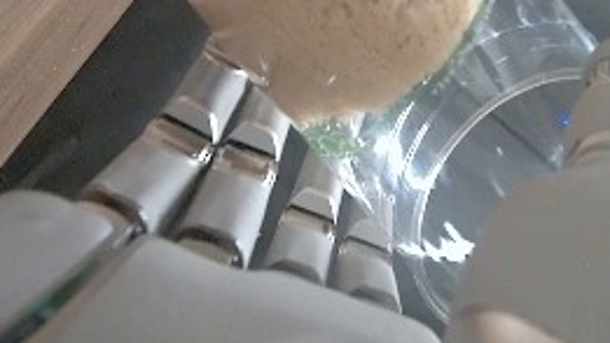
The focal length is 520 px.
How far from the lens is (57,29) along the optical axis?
0.397 metres

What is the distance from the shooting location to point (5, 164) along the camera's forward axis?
1.689ft

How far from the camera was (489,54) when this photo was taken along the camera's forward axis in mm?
101

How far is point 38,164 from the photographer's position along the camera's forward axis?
0.524 metres

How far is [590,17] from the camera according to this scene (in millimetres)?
784

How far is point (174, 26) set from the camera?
1.866 feet

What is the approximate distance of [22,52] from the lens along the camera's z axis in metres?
0.364

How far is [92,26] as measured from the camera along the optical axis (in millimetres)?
469
